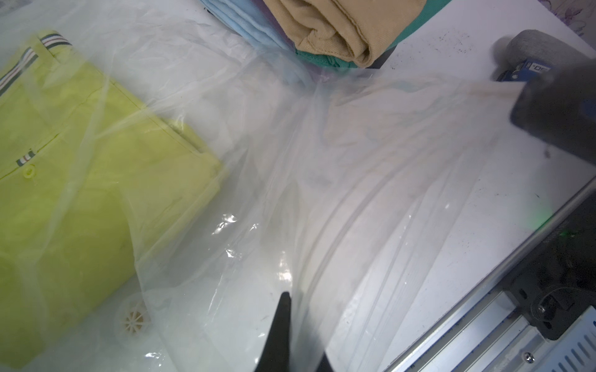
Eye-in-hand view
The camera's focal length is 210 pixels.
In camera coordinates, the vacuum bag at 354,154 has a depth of 11 inches.
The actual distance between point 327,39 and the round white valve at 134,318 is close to 14 inches.
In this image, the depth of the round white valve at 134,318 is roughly 9 inches.
